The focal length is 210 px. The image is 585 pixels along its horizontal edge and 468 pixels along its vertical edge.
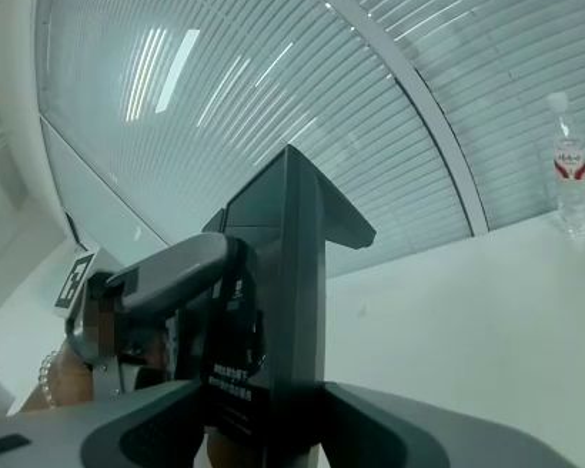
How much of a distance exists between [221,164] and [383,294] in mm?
560

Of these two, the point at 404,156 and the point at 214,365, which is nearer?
the point at 214,365

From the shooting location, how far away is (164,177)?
0.733 m

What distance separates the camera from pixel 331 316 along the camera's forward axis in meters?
0.527

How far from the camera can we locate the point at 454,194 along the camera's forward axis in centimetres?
43.5

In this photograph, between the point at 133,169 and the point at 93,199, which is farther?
the point at 93,199

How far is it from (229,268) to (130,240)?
4.782 ft

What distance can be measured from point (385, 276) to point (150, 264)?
52.1 centimetres

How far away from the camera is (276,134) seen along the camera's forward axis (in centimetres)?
51.9

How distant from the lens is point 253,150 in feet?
1.852

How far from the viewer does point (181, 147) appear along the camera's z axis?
62.8 cm

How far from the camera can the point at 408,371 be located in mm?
291

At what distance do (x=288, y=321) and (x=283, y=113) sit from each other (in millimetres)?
504

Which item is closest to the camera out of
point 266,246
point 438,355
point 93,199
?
point 266,246

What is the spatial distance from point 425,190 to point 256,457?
0.544 m

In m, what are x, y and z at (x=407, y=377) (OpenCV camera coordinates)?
(0.196, 0.223, 0.284)

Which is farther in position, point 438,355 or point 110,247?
point 110,247

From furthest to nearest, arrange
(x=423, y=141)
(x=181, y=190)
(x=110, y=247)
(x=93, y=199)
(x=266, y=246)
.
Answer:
(x=110, y=247) > (x=93, y=199) > (x=181, y=190) > (x=423, y=141) > (x=266, y=246)

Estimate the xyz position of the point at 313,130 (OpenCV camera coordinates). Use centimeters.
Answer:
(4.8, -23.4, 48.4)

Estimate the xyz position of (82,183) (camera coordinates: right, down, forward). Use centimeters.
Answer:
(-126.5, -38.8, 99.5)

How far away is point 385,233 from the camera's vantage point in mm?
561

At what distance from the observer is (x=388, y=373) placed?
12.21 inches

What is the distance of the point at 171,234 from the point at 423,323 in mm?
1022
